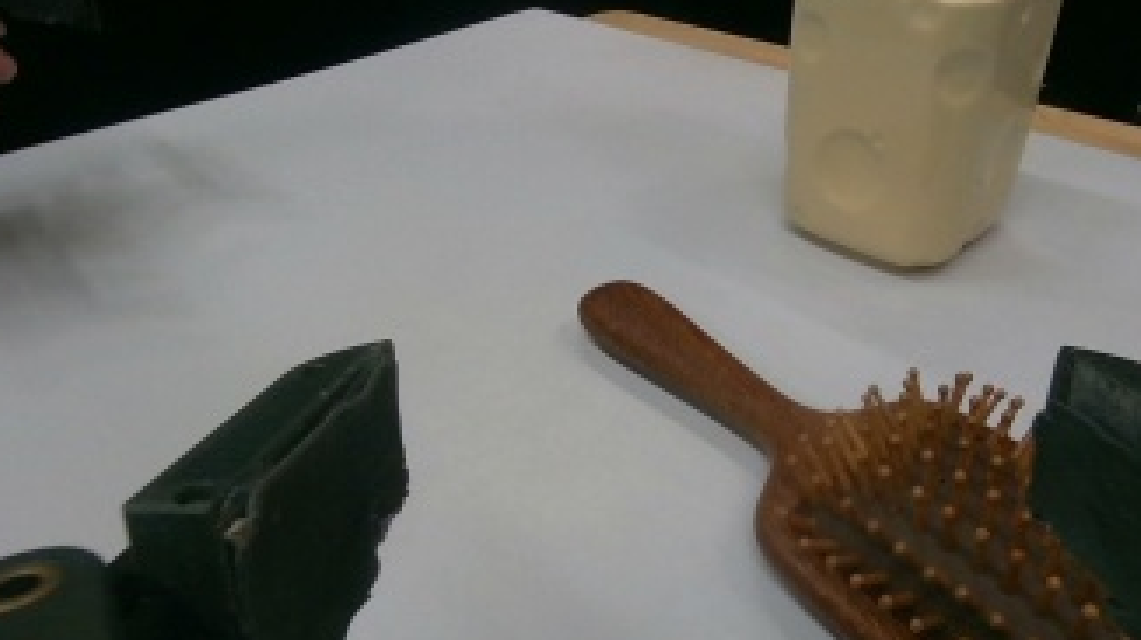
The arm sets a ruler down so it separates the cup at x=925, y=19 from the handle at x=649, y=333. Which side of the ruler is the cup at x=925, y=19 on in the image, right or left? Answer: right
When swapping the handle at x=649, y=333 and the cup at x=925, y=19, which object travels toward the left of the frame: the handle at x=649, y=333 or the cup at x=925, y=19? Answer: the cup
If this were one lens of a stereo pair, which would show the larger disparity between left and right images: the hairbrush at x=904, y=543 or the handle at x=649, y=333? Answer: the hairbrush
